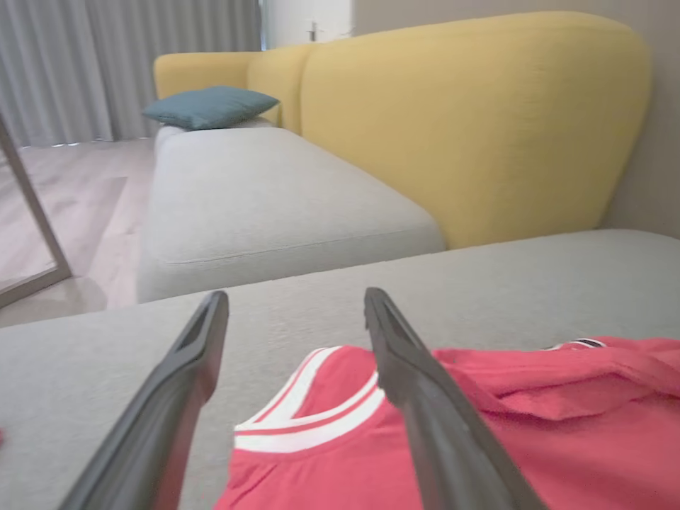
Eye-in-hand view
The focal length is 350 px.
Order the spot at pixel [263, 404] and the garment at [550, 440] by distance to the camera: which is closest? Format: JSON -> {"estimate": "garment at [550, 440]"}
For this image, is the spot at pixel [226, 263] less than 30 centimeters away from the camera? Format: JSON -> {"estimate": false}
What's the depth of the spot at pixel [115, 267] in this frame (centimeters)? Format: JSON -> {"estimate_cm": 111.0}
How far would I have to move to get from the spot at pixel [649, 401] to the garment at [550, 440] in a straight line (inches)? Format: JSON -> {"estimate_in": 3.1}
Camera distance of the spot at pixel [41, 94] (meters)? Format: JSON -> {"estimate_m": 2.723}
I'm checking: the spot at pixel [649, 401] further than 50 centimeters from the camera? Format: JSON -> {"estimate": false}
